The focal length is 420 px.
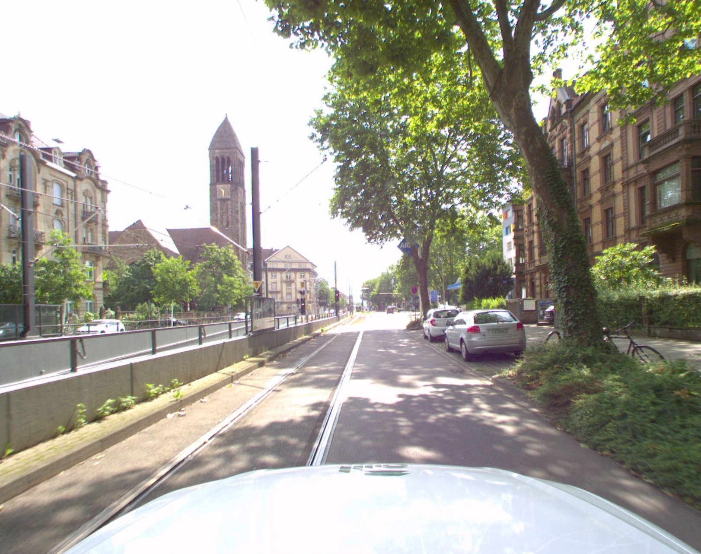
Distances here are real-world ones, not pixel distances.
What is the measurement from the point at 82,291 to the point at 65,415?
29131 mm

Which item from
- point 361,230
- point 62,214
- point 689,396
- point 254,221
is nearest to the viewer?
point 689,396

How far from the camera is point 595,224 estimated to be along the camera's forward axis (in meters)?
29.0

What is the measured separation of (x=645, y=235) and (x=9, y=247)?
156ft

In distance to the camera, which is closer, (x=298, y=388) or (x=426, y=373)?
(x=298, y=388)

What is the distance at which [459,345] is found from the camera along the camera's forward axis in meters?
12.2

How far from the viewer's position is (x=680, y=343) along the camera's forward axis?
11645 mm

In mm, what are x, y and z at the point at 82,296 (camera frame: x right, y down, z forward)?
(-18080, 1354, 29238)

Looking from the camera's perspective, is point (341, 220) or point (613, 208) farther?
point (341, 220)

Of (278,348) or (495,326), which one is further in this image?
(278,348)

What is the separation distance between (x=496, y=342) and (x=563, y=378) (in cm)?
539

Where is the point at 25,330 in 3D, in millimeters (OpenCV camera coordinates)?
(-11059, 1846, 14708)

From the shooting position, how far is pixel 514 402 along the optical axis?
20.9 ft

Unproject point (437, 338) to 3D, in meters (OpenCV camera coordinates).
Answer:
(4.25, 2.95, 20.07)

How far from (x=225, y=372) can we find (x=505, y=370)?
246 inches

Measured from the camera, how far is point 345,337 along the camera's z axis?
903 inches

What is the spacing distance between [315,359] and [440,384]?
542 centimetres

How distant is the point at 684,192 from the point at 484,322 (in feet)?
48.4

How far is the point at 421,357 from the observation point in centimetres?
1270

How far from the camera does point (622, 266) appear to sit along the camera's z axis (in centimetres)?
1840

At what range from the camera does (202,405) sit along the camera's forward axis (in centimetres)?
682

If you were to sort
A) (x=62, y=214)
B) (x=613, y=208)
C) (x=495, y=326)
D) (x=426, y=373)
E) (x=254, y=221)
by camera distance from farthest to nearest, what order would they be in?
(x=62, y=214) > (x=613, y=208) > (x=254, y=221) > (x=495, y=326) > (x=426, y=373)

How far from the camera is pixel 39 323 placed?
15.2 m
